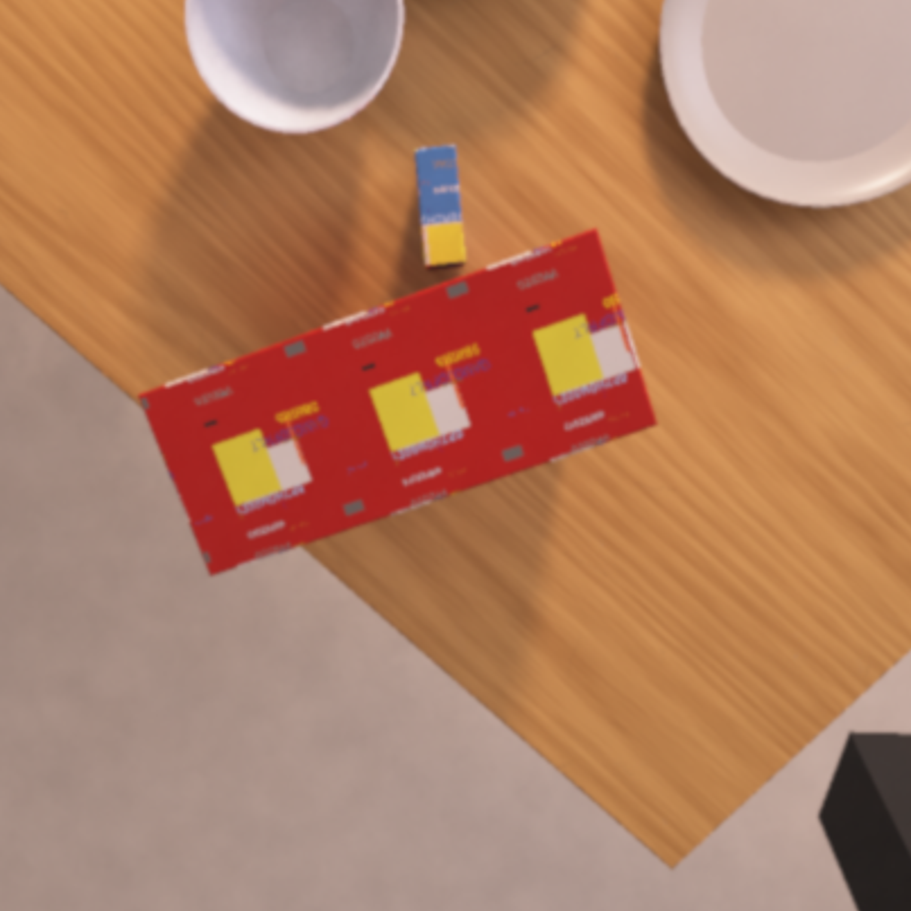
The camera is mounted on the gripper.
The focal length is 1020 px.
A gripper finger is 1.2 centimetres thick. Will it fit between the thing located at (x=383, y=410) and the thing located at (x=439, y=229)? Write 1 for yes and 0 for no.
0
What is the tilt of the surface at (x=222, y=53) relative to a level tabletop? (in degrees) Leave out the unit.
63
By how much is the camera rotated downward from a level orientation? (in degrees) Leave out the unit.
81
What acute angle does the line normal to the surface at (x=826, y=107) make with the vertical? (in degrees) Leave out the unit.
0
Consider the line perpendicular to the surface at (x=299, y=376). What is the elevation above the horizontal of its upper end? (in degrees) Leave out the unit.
90
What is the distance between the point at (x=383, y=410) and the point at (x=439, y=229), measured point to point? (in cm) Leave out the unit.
15.5
